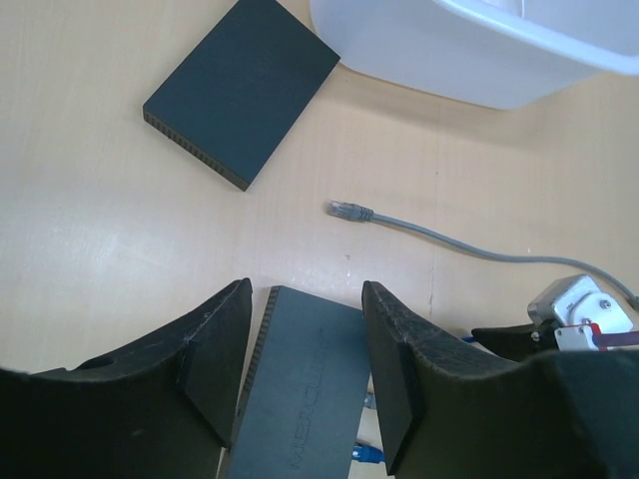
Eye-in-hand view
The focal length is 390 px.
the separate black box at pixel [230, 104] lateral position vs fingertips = left 69 mm
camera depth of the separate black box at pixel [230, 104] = 317 mm
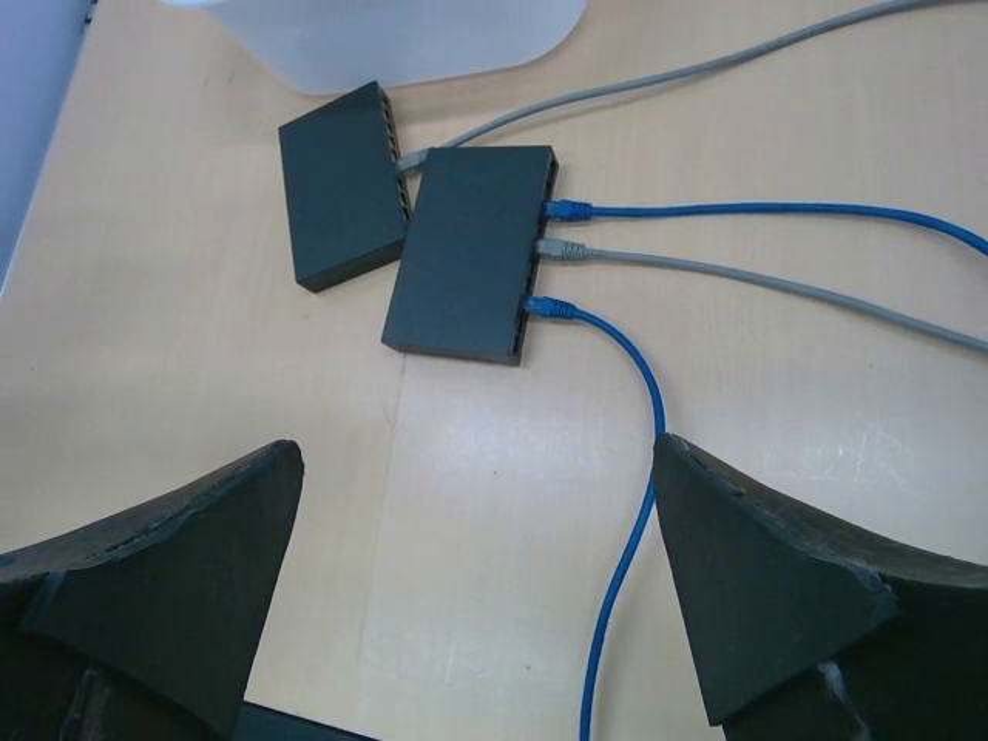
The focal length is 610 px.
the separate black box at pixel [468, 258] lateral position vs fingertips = left 14 mm
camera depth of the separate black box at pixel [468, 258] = 433 mm
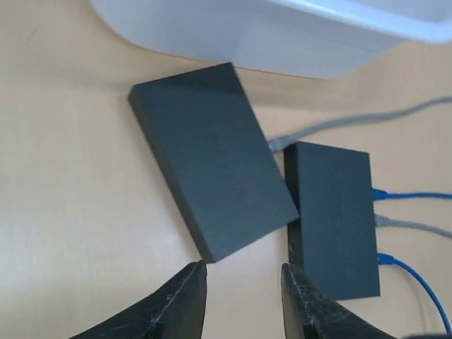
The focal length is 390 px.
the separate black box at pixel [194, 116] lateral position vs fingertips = left 48 mm
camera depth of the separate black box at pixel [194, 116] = 334 mm
